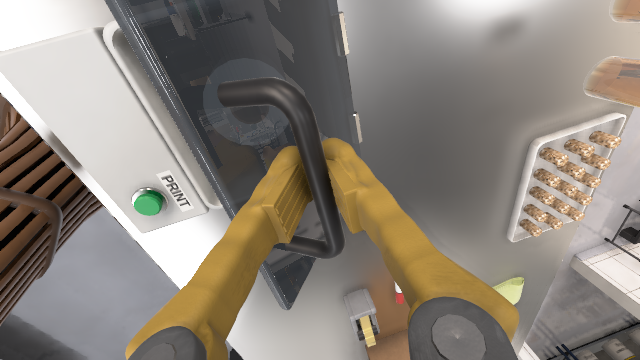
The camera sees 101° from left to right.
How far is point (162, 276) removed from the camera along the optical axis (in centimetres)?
160.7

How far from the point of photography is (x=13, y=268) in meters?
0.510

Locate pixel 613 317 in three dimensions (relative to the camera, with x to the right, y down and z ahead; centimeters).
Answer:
(455.8, 213.5, 412.2)

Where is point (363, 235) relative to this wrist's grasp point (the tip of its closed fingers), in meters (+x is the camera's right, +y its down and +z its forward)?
(0.084, 0.112, 0.368)

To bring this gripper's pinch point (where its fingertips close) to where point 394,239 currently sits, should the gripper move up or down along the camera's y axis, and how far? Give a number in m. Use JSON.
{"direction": "down", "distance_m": 0.024}

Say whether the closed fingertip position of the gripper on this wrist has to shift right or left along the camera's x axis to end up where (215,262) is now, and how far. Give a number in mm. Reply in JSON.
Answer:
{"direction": "left", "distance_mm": 31}

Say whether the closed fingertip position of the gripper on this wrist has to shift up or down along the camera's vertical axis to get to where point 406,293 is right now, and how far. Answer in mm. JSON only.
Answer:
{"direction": "down", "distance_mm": 38}

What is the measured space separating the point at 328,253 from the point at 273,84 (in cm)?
8.8

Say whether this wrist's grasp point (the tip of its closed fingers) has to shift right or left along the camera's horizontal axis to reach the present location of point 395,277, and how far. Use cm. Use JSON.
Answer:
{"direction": "right", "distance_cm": 2.4}

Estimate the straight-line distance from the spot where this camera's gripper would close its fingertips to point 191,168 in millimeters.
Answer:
161

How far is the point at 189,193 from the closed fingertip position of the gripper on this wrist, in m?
0.172

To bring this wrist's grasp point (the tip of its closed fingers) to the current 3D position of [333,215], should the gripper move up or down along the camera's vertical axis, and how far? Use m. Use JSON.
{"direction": "down", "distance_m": 0.023}

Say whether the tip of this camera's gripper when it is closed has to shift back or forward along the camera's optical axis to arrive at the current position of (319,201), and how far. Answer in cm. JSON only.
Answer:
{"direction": "back", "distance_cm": 1.9}

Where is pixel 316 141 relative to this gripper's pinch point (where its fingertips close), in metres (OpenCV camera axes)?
(0.000, -0.008, -0.035)

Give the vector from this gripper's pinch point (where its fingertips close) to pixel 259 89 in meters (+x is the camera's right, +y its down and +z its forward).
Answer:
(-0.020, -0.025, -0.042)

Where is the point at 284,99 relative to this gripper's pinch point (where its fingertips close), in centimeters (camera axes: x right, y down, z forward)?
(-1.1, -2.1, -4.4)

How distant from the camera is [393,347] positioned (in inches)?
28.13

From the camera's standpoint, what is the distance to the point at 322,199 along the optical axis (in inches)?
4.55
